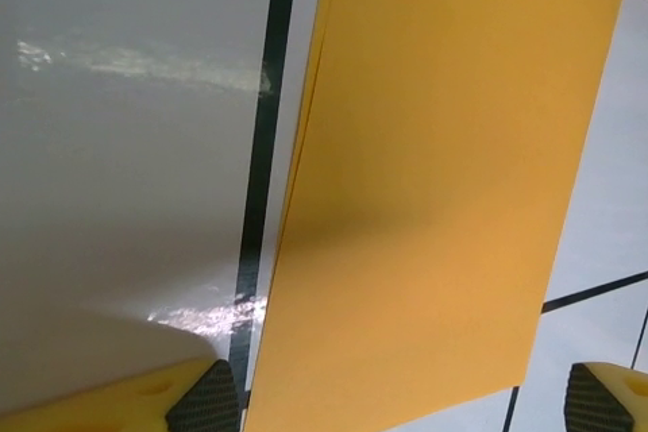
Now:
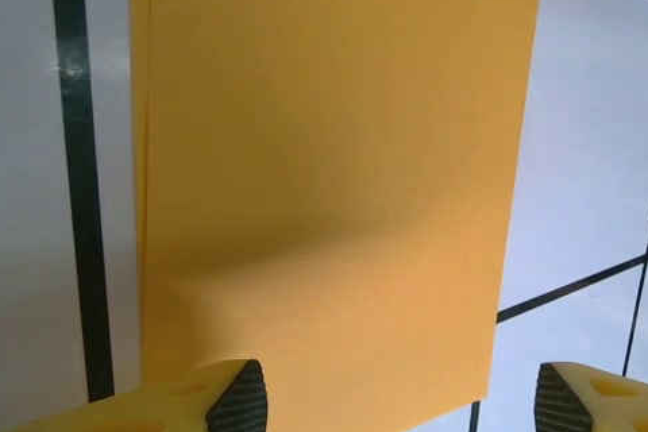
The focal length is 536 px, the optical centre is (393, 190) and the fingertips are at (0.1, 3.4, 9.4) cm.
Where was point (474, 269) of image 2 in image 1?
[531, 260]
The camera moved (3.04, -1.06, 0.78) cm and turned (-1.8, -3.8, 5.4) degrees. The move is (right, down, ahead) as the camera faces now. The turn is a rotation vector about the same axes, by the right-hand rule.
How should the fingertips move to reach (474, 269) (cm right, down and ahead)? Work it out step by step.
Match in image 1: (531, 260)
Lens distortion: small
With the camera's turn undone = (531, 260) rotated by (1.8, 3.8, -5.4) degrees = (574, 229)
Shift in x = 574 - 474 = 100 px
Pixels from centre = 574 - 393 = 181 px
Depth = (focal length * move right - pixels from centre * move ahead) / shift = (536 * 3.04 - 181 * 0.78) / 100 = (1629.44 - 141.18) / 100 = 1488.26 / 100 = 14.9 cm
Right of the camera = (x - centre x) * depth / focal length = (474 - 393) * 14.9 / 536 = 2.3 cm
Down from the camera = (y - centre y) * depth / focal length = (269 - 190) * 14.9 / 536 = 2.2 cm
From the fingertips = (right, down, depth) - fingertips = (2.3, 2.2, 14.9) - (0.1, 3.4, 9.4) = (2.2, -1.2, 5.5) cm
Between the fingers? no
